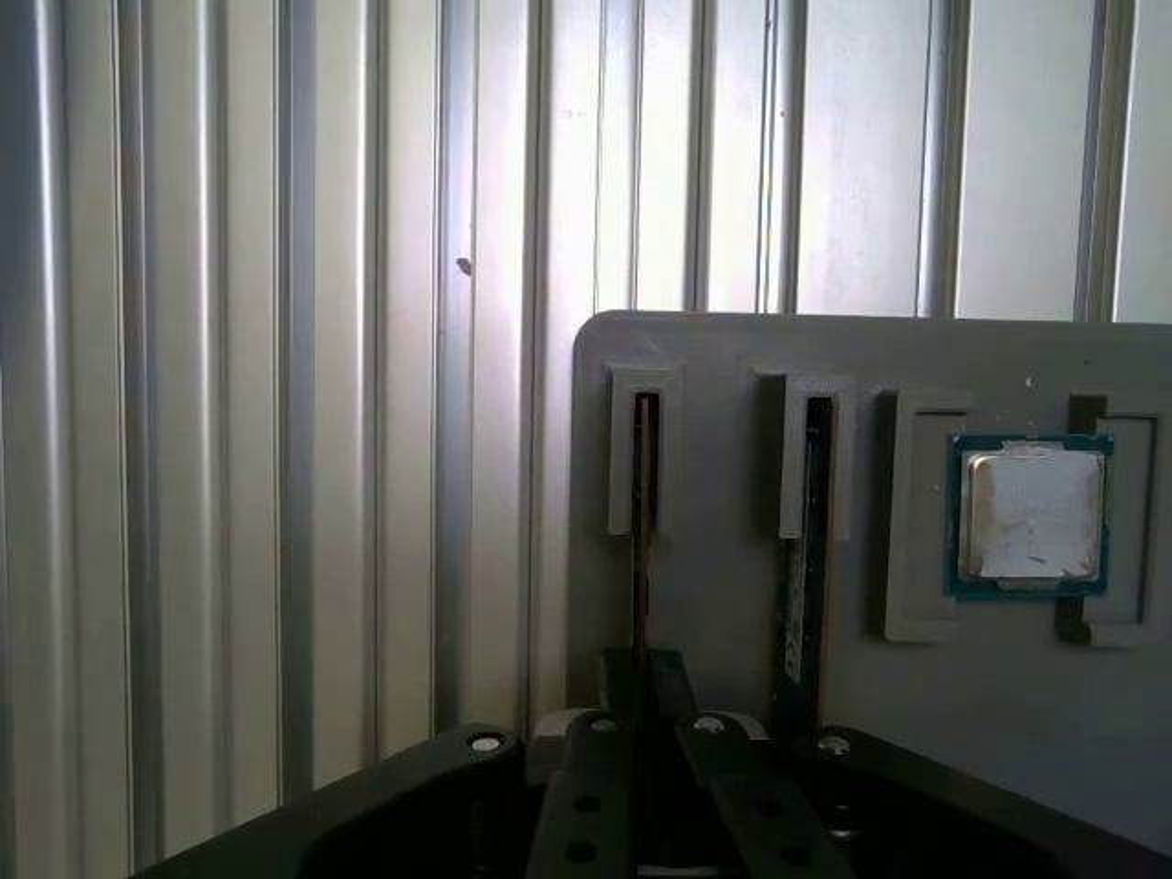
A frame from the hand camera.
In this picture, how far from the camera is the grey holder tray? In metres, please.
0.171 meters
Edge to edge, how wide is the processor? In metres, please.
0.035 meters
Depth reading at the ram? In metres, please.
0.162 meters
